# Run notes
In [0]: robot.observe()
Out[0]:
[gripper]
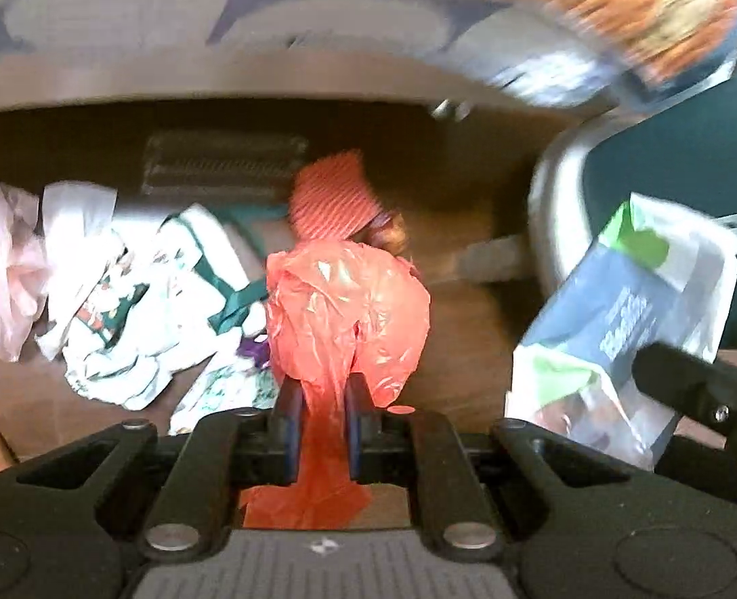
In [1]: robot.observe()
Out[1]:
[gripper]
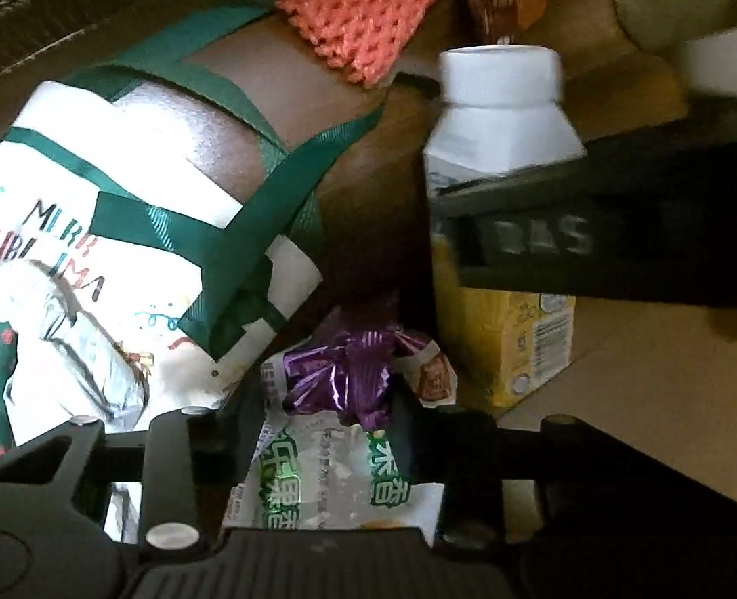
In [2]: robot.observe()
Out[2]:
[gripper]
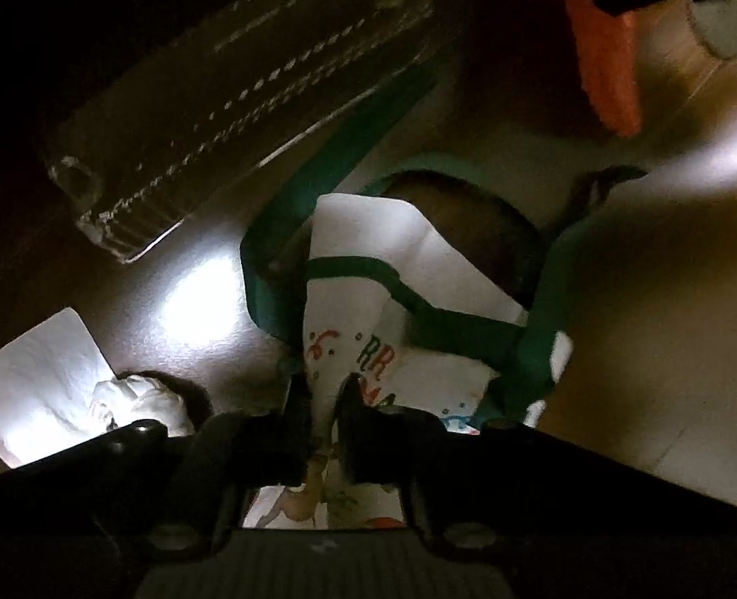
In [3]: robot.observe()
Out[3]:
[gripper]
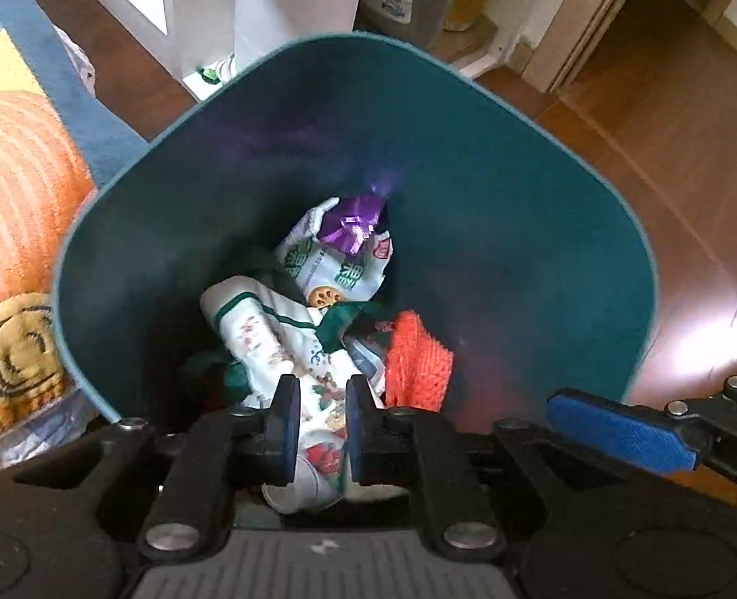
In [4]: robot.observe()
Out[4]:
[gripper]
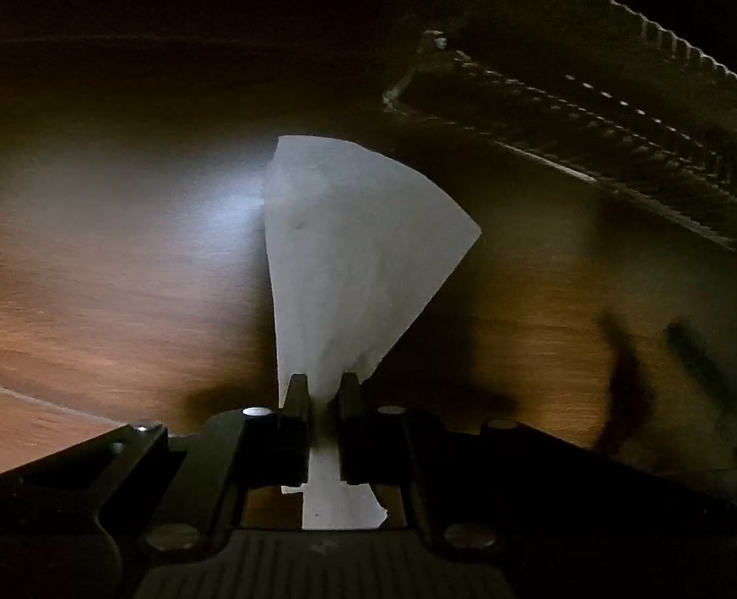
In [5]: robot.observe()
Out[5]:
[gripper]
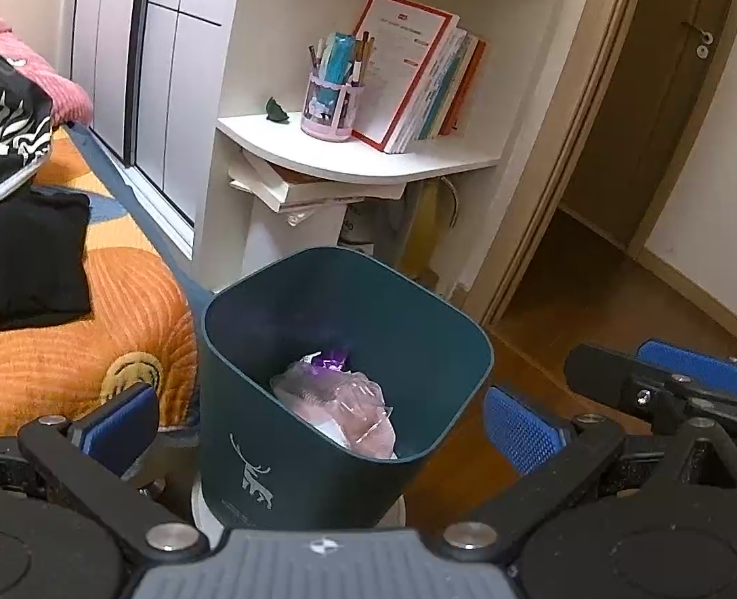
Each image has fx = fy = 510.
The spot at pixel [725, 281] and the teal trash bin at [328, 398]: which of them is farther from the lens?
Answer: The more distant is the spot at pixel [725, 281].
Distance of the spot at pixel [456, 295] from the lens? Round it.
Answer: 127 centimeters.
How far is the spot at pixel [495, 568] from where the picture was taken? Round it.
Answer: The camera is 6 centimeters from the spot at pixel [495, 568].
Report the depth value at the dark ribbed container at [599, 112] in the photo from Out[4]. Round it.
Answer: 13 centimeters, roughly.
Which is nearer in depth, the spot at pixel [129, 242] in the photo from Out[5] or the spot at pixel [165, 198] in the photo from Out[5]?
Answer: The spot at pixel [129, 242] in the photo from Out[5] is the nearer one.
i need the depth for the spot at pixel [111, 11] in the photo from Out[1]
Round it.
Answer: It's about 14 centimeters away.
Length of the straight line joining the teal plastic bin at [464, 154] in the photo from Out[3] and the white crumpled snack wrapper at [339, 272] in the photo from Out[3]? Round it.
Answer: Best guess: 13 centimeters.
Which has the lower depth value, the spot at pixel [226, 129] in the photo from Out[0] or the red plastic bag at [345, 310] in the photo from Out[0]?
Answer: The red plastic bag at [345, 310] in the photo from Out[0] is closer.
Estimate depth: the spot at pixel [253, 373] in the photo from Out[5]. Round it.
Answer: Close to 54 centimeters.
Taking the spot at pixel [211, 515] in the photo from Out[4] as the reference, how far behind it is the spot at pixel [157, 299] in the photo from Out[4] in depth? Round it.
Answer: 7 centimeters, approximately.
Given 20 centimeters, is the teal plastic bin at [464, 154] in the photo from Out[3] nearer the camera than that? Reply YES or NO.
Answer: NO
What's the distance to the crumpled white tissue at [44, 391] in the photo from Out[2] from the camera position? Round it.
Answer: About 16 centimeters from the camera.
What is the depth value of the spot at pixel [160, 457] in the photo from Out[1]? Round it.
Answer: Estimated at 8 centimeters.
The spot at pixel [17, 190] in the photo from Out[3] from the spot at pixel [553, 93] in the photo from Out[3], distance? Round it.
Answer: Roughly 95 centimeters in a straight line.
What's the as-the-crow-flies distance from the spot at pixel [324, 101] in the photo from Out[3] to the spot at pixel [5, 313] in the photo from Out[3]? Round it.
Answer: Estimated: 22 centimeters.
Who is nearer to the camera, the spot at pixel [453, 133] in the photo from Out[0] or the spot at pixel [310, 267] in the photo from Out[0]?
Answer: The spot at pixel [310, 267] in the photo from Out[0], by the look of it.
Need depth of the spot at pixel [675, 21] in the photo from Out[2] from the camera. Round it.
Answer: 23 centimeters from the camera.
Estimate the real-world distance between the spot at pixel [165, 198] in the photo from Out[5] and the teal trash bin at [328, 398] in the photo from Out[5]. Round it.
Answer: Close to 87 centimeters.
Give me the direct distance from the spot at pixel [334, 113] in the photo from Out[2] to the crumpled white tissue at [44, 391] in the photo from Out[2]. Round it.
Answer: About 16 centimeters.
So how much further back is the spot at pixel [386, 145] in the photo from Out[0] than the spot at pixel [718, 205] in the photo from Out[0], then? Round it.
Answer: The spot at pixel [386, 145] in the photo from Out[0] is farther by 25 centimeters.
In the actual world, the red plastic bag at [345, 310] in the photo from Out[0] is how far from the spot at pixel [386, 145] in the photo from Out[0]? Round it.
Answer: I'd say 43 centimeters.
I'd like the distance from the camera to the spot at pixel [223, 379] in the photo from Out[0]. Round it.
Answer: Around 44 centimeters.
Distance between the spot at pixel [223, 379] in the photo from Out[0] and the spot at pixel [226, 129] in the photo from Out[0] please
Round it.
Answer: It comes to 23 centimeters.
